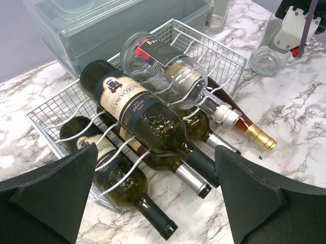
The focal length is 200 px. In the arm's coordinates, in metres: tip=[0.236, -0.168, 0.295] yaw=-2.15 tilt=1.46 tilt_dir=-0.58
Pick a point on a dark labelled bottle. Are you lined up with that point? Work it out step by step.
Dark labelled bottle: at (138, 117)
Spot straight below the gripper: (166, 214)
Error right in the picture: about -0.036 m
Error up in the picture: about 0.107 m
Picture right, in the arm's axes = (cos(yaw), sin(yaw)) = (cos(-2.15), sin(-2.15)) = (-0.547, -0.837)
Picture up, in the arm's axes = (-sin(yaw), cos(yaw)) = (0.837, -0.547)
Move = error right * picture right + error up * picture up = -0.036 * (-0.547, -0.837) + 0.107 * (0.837, -0.547) = (0.109, -0.028) m
Goal = tip + move = (0.236, -0.168) + (0.109, -0.028) = (0.345, -0.196) m
Distance to move = sqrt(0.109^2 + (-0.028)^2) = 0.113 m
Lined up (within 0.02 m)? 0.113 >= 0.02, so no
